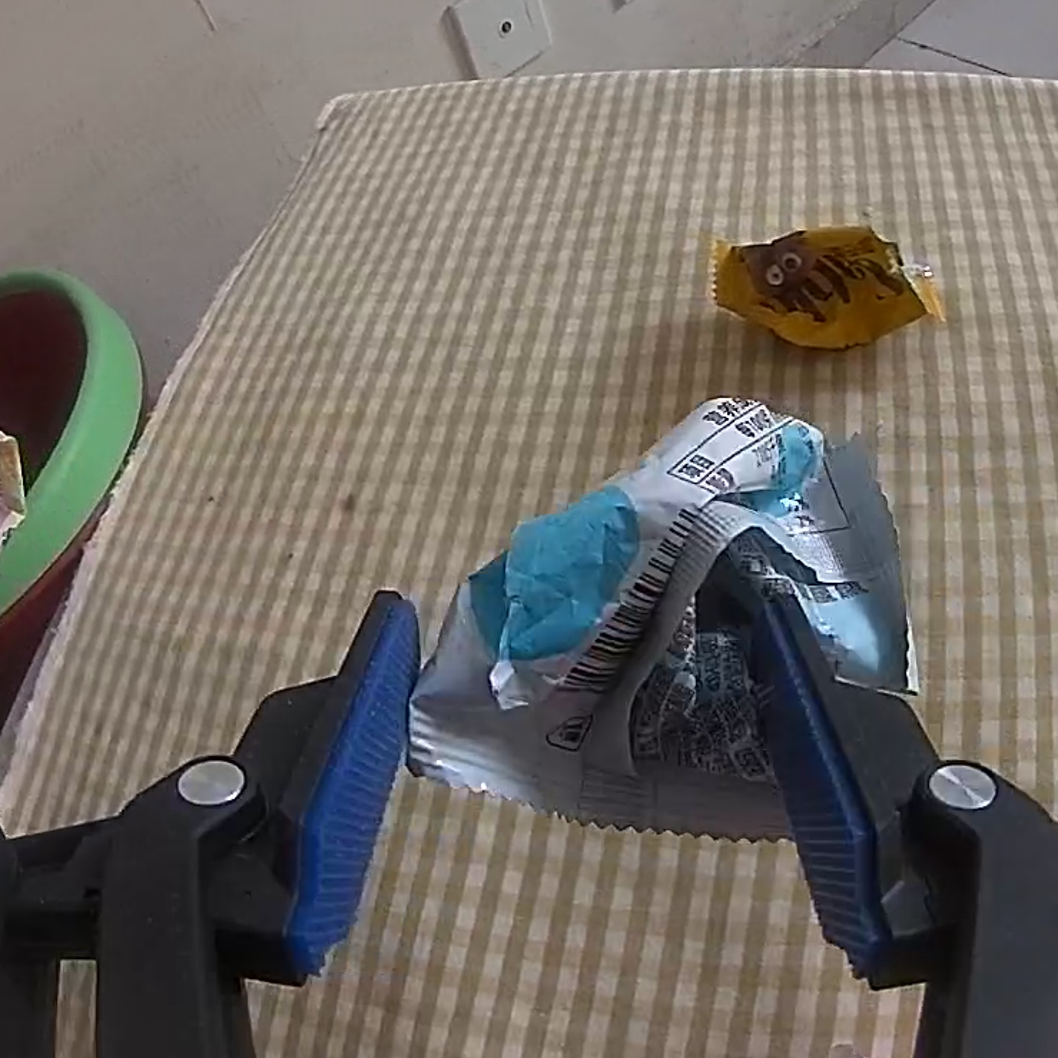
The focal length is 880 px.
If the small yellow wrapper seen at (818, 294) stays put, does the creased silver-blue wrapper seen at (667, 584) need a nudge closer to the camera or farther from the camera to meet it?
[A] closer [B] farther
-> B
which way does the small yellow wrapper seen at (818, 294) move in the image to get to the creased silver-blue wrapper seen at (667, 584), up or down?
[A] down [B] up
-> A
